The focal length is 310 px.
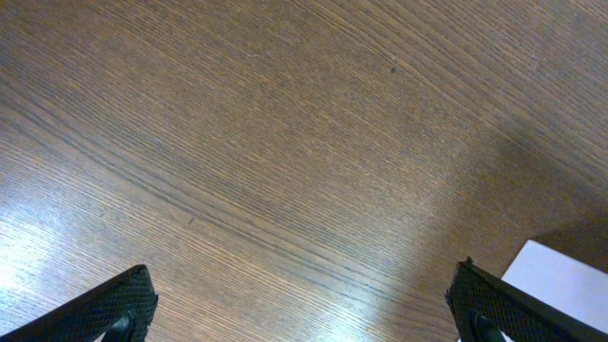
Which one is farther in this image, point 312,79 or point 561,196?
point 561,196

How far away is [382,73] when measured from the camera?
216mm

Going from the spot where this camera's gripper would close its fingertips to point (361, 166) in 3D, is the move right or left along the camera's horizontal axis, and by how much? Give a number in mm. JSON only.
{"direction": "right", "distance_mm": 42}

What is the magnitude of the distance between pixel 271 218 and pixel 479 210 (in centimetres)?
16.0

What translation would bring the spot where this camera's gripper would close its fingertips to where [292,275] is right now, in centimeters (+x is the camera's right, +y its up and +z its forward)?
(-0.9, -4.4, 13.8)

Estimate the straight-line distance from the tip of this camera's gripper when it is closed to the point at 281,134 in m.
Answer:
0.137

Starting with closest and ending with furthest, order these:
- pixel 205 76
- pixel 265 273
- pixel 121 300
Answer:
pixel 121 300, pixel 205 76, pixel 265 273

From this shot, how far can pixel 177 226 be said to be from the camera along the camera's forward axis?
0.220m

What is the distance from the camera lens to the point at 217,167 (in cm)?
21.7

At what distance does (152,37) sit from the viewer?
7.92 inches

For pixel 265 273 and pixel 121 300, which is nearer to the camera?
pixel 121 300

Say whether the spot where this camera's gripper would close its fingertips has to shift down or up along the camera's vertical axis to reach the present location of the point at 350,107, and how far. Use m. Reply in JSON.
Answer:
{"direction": "up", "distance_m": 0.079}

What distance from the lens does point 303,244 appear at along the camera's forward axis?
230 mm

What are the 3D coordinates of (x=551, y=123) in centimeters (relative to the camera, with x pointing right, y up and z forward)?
(18.8, 3.6, 23.2)

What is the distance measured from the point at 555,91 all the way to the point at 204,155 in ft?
0.861

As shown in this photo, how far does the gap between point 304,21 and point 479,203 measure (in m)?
0.187

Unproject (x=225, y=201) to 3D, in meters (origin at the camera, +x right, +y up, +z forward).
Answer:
(-0.057, -0.022, 0.221)

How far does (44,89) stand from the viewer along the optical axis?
200mm

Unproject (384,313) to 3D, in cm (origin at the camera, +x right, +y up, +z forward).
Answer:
(6.3, -11.2, 24.4)

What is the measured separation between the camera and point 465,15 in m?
0.215

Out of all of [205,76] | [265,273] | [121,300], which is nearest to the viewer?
[121,300]

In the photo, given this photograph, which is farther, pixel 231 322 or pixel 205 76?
pixel 231 322

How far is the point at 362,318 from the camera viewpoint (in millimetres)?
243

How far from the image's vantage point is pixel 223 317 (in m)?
0.234

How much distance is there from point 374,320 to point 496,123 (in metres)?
0.178

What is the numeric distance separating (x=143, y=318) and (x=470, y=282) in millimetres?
94

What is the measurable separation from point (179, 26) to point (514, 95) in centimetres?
24.3
